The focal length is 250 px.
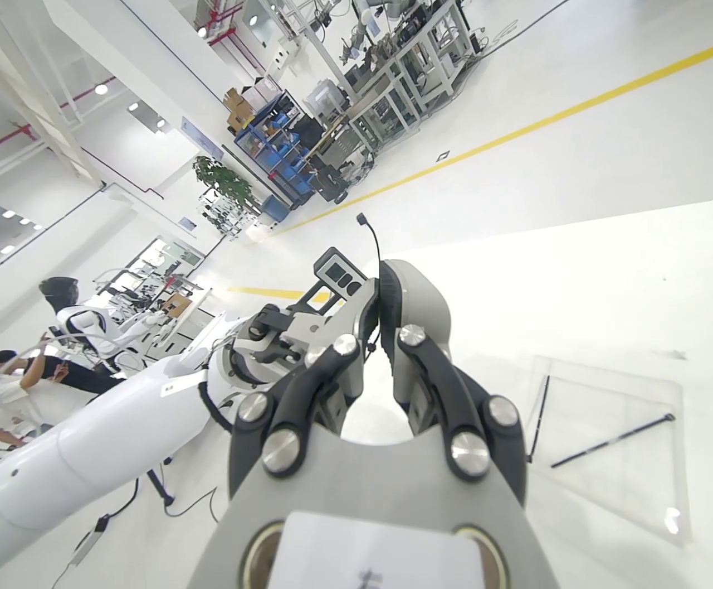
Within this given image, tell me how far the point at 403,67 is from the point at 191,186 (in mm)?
5219

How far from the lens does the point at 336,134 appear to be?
3.89m

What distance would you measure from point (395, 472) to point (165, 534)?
268.2 centimetres

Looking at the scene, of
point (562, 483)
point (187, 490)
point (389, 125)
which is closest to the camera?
point (562, 483)

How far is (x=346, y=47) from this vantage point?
122.43 inches

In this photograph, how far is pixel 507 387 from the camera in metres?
0.27

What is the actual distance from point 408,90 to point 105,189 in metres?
6.20

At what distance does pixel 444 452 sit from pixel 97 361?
10.178 feet

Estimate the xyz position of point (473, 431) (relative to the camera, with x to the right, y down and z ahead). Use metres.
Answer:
(0.024, 0.039, 0.062)

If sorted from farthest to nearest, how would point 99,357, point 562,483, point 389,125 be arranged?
point 389,125, point 99,357, point 562,483

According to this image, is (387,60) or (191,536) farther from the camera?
(387,60)

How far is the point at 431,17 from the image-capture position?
290.1cm

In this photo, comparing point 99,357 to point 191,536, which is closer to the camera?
point 191,536

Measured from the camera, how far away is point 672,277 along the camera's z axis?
0.801 feet

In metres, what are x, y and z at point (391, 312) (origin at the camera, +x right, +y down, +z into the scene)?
(0.006, 0.016, 0.105)

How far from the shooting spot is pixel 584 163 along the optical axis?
1.30 meters

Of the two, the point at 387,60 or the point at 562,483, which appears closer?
the point at 562,483

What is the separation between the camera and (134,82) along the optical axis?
3.70 meters

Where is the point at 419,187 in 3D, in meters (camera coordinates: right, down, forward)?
(0.392, -0.838, 2.357)

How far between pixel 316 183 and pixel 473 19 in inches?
146.31

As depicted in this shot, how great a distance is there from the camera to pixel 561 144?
1.49m

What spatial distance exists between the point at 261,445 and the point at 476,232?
1.61 metres

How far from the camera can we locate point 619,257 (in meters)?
0.29
